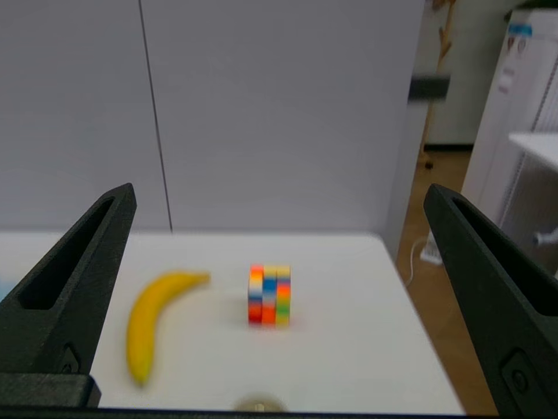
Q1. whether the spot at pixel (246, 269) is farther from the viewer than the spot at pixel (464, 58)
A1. No

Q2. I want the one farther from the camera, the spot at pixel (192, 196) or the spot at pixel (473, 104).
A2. The spot at pixel (473, 104)

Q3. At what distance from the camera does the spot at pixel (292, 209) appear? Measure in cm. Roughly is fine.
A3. 69 cm

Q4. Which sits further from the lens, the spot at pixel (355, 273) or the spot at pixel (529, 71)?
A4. The spot at pixel (529, 71)

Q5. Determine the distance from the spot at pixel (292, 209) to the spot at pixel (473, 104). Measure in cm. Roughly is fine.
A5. 253 cm

